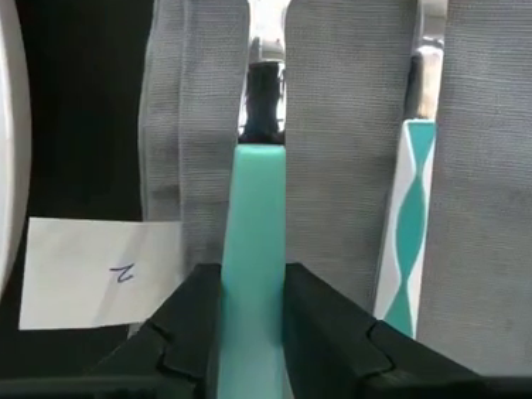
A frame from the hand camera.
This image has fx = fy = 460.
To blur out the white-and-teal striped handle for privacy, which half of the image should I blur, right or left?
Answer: right
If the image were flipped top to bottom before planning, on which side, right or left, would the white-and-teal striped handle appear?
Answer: right
